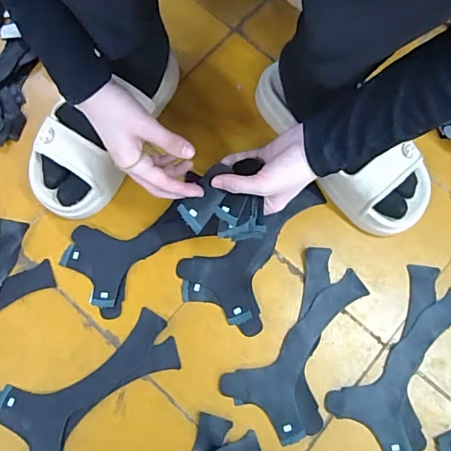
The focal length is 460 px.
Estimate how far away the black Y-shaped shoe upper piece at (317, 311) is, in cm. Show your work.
Edges: (357, 275), (265, 414)
Actual span ≈ 18.7 cm
Span in pixels = √((357 − 265)² + (414 − 275)²) = 167 px
Distance from the camera = focal length × actual span ÷ span in pixels = 460 × 18.7 ÷ 167 = 51.5 cm
